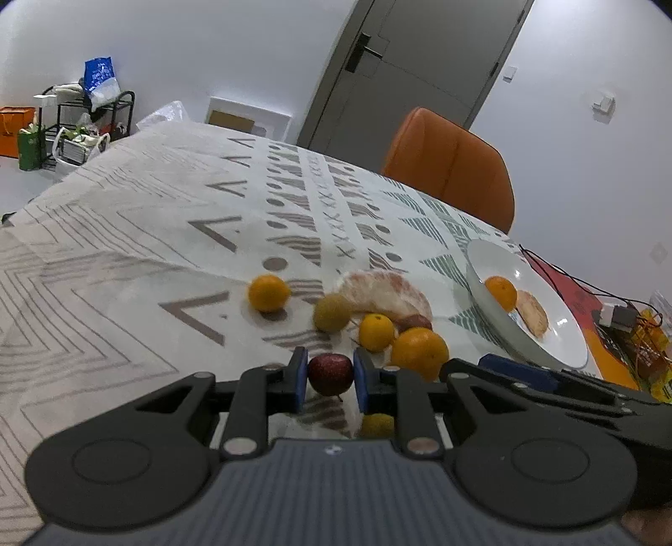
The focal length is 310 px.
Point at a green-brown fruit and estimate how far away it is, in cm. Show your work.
Pixel: (333, 312)
Opposite edges: (316, 329), (345, 299)
Span in pixels = sqrt((345 - 316)**2 + (329 - 299)**2) = 42 px
Physical span ~ 2.7 cm
Depth = focal length * physical span / span in pixels = 310 * 2.7 / 42 = 19.9 cm
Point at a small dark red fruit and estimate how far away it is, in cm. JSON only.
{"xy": [330, 374], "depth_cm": 12.8}
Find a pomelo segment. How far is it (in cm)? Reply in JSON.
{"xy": [532, 313], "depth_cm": 32.5}
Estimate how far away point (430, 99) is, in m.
1.46
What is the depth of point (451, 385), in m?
0.09
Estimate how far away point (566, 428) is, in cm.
5.4
